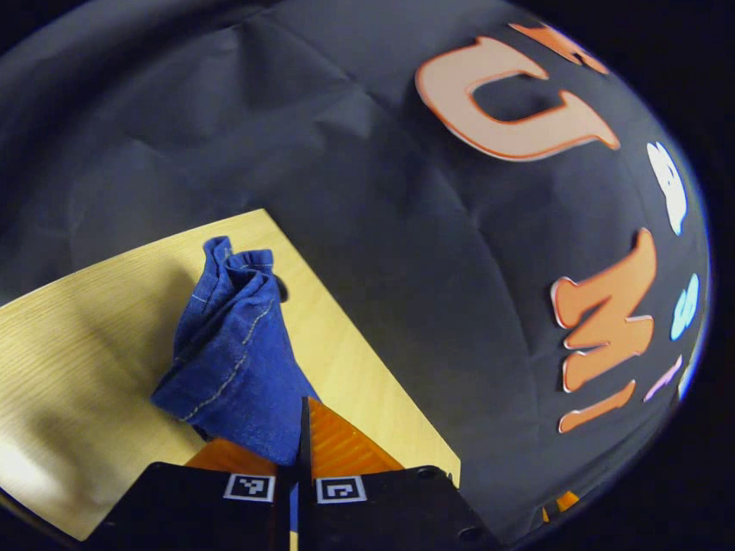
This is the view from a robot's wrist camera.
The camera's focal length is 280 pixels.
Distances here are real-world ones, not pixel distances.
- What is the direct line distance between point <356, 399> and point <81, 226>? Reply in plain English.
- In the real scene, point <356, 399> and point <81, 226> are separated by 81.4 cm, point to point.
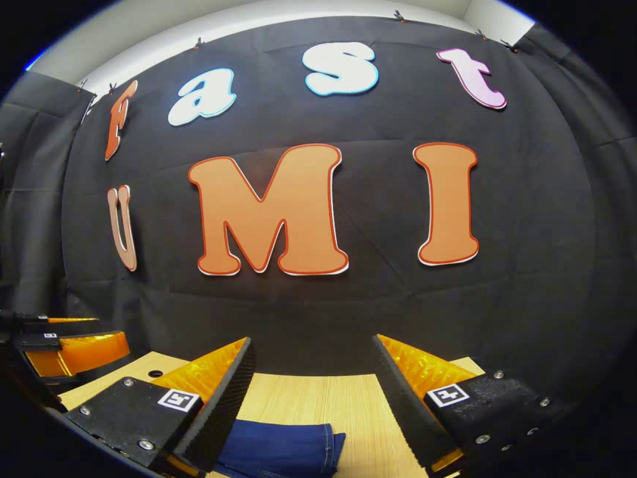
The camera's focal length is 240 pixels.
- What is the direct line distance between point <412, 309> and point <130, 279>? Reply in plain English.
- In the real scene, point <412, 309> and point <130, 279> are separated by 83.1 cm, point to point.
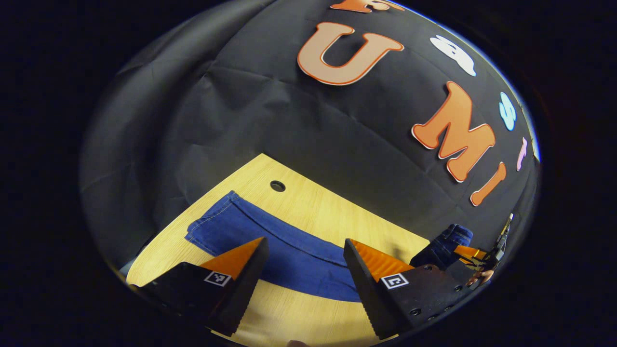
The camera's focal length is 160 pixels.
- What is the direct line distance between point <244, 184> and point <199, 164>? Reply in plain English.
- In the real scene, point <244, 184> and point <199, 164> are separated by 37.5 cm, point to point.
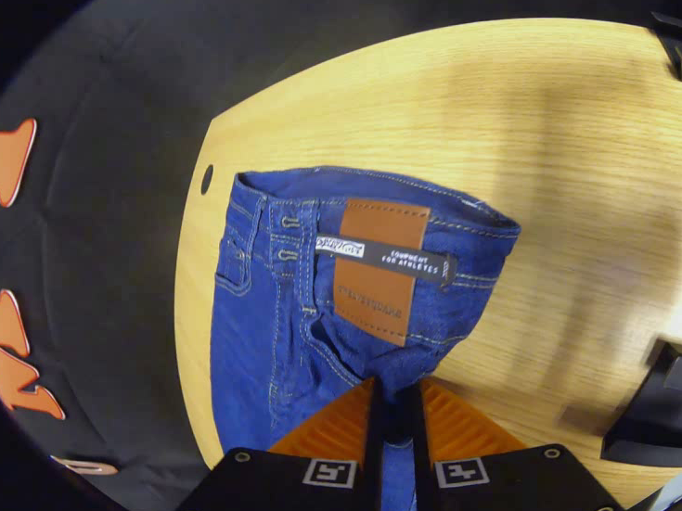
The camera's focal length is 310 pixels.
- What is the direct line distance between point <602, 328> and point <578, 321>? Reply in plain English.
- In the real scene, point <602, 328> and point <578, 321> are separated by 1.2 cm, point to point.
